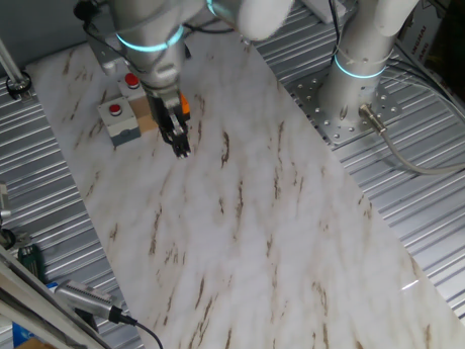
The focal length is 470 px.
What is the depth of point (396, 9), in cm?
90.8
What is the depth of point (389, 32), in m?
0.976
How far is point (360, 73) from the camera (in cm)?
107.8
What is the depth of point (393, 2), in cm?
88.6
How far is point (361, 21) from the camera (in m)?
0.972
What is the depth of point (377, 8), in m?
0.907
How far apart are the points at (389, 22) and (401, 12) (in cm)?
2.9
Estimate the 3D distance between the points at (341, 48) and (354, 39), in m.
0.054
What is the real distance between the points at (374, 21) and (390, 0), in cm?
6.7
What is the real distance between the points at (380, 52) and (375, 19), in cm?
10.2
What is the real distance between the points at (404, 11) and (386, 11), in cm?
5.8
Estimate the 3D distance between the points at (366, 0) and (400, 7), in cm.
6.8
